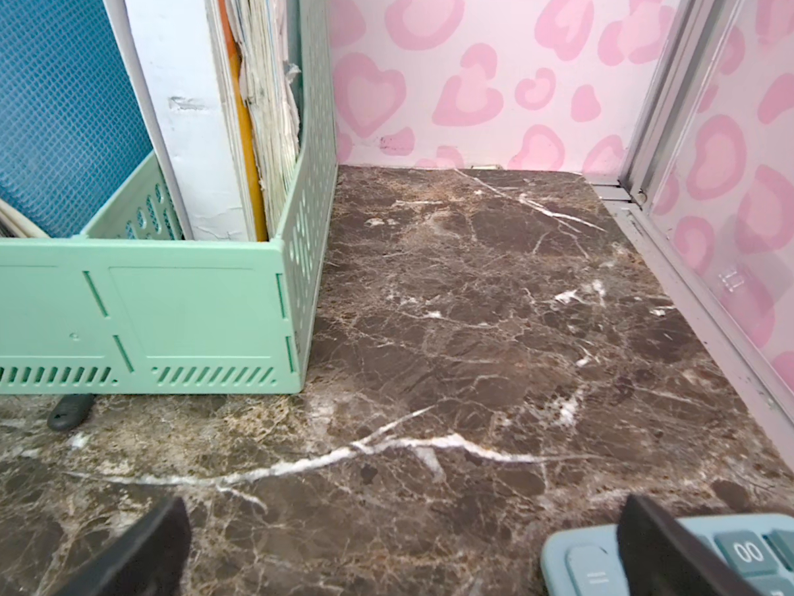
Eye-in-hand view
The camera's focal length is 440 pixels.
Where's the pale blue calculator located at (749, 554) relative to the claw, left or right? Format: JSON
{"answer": "right"}
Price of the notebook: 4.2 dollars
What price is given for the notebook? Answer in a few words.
4.2 dollars
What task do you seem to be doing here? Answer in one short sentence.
I can't be sure, but I may be about to pick up or move the calculator near my gripper.
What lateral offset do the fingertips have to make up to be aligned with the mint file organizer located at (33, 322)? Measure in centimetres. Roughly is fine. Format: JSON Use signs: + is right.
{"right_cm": -17}
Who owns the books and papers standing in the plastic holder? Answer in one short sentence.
I can't tell from the photo who owns them.
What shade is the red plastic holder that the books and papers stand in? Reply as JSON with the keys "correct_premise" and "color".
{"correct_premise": false, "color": "mint green"}
